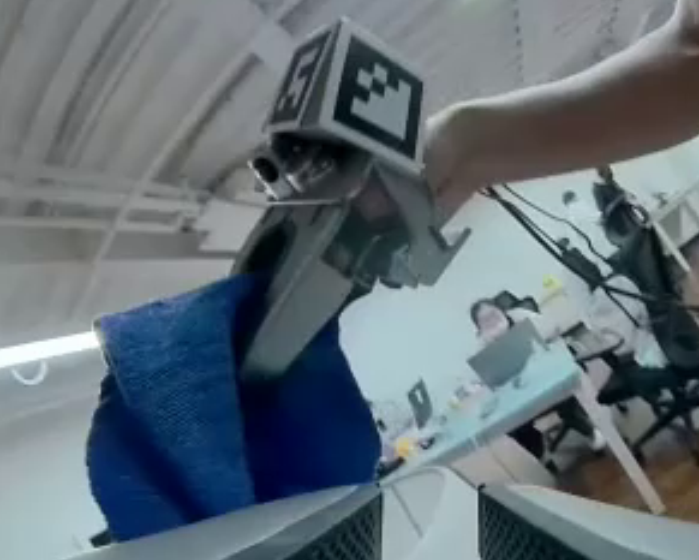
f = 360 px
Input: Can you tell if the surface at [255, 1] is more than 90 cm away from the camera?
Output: yes
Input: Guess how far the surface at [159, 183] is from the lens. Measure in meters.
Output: about 2.367 m
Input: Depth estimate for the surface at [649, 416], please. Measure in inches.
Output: about 60.2 in
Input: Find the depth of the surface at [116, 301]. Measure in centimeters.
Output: about 286.9 cm
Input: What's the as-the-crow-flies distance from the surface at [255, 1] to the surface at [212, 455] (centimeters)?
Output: about 219.4 cm
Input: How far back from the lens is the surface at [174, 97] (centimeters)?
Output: about 192.2 cm
